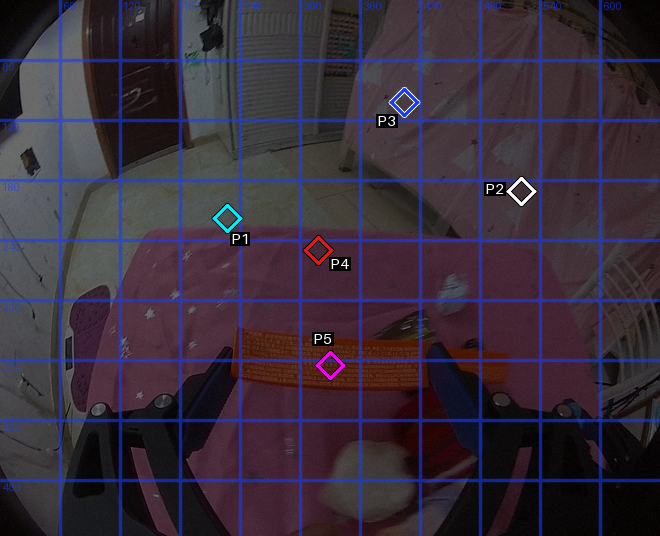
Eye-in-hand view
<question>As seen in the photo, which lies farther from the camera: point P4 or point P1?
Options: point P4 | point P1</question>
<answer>point P1</answer>
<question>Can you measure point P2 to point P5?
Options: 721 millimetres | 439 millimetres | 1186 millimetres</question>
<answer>1186 millimetres</answer>
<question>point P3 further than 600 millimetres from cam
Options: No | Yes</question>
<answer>Yes</answer>
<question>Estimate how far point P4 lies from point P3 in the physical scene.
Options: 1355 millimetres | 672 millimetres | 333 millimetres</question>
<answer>1355 millimetres</answer>
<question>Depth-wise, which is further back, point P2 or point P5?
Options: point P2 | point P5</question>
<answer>point P2</answer>
